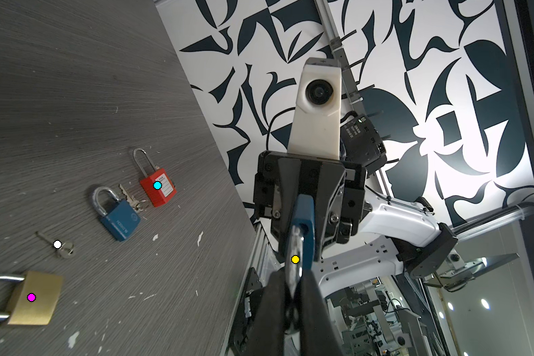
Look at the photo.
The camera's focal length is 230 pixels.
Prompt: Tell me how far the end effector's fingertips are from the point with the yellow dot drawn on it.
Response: 15mm

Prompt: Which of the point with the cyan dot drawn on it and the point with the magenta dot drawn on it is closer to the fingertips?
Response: the point with the magenta dot drawn on it

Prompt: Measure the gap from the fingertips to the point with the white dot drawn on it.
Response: 251mm

